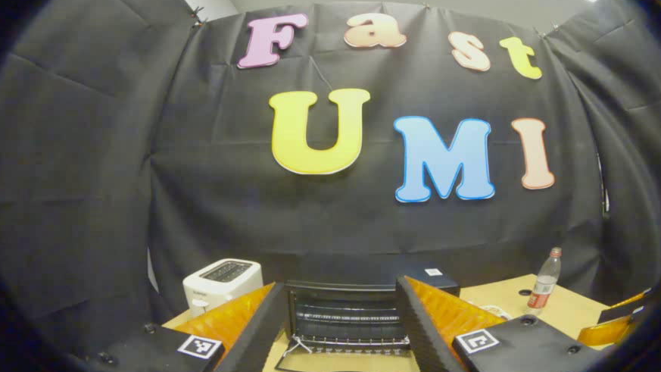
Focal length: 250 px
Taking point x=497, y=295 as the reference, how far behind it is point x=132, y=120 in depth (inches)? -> 4.6
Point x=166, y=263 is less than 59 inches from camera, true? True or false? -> True.
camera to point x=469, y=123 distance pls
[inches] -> 29.0
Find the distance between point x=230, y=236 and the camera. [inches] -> 30.5
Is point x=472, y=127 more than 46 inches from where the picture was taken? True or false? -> False.
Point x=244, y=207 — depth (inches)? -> 30.7
